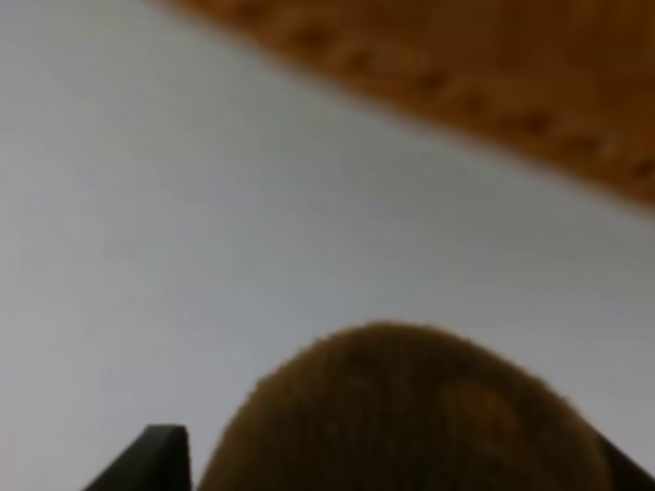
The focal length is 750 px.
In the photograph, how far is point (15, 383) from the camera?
24.6 centimetres

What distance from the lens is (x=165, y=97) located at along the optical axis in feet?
0.769

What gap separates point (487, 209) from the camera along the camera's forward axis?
9.23 inches

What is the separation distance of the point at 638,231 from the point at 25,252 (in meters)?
0.192

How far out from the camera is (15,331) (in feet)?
0.804

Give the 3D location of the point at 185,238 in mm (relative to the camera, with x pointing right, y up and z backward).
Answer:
(-45, 2, -240)

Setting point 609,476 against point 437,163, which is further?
point 437,163

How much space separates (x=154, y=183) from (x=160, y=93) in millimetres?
28

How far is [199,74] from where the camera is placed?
234 millimetres

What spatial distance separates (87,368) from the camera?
0.804 feet

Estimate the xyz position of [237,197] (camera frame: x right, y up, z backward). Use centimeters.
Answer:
(-2.8, 1.5, -23.7)

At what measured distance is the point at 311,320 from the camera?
24.1cm

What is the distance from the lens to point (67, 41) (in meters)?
0.235

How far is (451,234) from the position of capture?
0.774 ft

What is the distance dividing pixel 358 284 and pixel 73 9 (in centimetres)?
12.1

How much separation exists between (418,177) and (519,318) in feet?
0.180

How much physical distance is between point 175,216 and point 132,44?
53 millimetres

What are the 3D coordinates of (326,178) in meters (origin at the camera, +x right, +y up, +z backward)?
(0.000, 0.021, -0.235)

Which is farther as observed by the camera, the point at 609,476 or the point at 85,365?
the point at 85,365

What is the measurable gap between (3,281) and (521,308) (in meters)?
0.165
